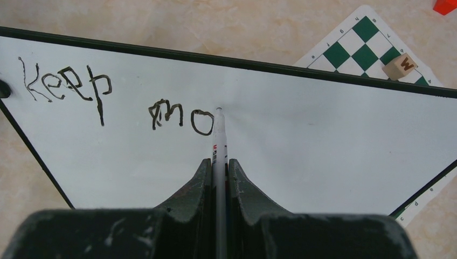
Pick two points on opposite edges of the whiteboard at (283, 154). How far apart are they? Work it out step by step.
True size ≈ 40.8 cm
Opposite edges: (14, 118), (436, 175)
Size in pixels = √((436 - 14)² + (175 - 118)²) = 426 px
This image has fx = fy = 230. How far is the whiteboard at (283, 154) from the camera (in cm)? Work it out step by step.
Distance = focal length · true size / size in pixels = 230 · 40.8 / 426 = 22.0 cm
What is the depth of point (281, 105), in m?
0.185
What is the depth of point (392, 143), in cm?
20.4
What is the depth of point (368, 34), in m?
0.420
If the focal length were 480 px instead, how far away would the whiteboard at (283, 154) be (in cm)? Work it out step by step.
Distance = focal length · true size / size in pixels = 480 · 40.8 / 426 = 46.0 cm
